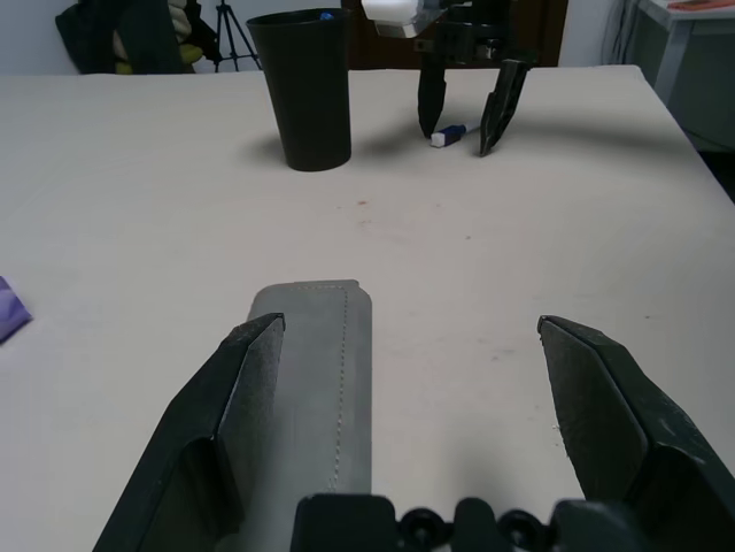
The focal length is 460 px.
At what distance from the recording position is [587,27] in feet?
6.176

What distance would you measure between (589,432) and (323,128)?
0.333 m

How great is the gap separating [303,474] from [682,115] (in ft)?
5.885

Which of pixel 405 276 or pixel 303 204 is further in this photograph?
pixel 303 204

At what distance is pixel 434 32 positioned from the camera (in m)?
0.357

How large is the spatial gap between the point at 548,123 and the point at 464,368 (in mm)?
332

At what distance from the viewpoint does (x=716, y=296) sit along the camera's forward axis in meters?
0.225

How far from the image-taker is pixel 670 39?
1.089 m

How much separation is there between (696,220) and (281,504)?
293 millimetres

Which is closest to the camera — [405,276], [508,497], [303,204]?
[508,497]

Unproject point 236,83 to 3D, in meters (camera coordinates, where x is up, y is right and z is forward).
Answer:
(0.301, -0.207, 0.698)

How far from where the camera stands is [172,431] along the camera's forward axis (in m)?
0.074

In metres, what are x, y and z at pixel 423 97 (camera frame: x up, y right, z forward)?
(0.163, 0.048, 0.408)

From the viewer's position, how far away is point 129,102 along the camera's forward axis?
65.4 centimetres

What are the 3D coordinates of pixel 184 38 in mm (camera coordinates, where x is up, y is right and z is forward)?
(891, -690, 1671)

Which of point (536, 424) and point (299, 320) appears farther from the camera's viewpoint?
point (299, 320)

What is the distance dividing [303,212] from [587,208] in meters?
0.198

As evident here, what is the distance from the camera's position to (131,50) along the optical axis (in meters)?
1.489

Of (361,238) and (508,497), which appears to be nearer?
(508,497)

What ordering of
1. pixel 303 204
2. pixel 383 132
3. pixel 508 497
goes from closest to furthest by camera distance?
1. pixel 508 497
2. pixel 303 204
3. pixel 383 132

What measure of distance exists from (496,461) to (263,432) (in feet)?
0.336

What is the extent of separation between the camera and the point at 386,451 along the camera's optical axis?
17.4 centimetres

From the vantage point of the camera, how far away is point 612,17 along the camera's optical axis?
1.825m
